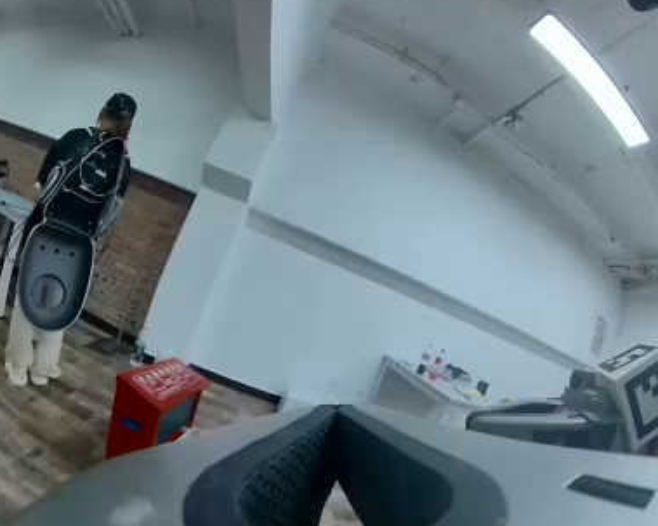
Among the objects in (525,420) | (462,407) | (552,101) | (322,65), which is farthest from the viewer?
(322,65)

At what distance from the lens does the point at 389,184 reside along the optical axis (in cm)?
226.7

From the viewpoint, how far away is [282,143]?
2.11 m

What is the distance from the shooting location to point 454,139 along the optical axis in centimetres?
245.6

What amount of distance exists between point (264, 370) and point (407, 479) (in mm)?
2265

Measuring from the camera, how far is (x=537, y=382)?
2.66 metres

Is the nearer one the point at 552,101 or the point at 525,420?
the point at 525,420

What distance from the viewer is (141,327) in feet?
6.34

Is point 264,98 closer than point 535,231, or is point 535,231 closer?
point 264,98

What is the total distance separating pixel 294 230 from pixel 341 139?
89.9cm

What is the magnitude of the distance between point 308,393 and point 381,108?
264.1 cm

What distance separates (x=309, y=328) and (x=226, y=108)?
2.08 metres

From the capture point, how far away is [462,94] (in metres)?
2.02

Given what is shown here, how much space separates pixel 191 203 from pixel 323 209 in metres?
1.13

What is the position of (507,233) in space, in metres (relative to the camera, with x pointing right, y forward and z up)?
(1.913, 2.503, 0.338)

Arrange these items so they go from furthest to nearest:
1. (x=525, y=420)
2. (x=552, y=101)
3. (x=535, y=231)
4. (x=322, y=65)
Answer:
(x=535, y=231)
(x=322, y=65)
(x=552, y=101)
(x=525, y=420)

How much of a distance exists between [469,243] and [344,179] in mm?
1354

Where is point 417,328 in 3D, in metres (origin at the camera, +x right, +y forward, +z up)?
(0.844, 2.379, -0.625)

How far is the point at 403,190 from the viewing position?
228.9cm

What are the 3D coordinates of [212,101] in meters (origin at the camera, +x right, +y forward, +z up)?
(-1.033, 2.060, 1.454)

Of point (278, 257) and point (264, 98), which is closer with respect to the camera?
point (264, 98)

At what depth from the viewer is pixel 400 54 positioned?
1.91m

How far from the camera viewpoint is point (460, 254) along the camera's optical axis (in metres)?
2.36
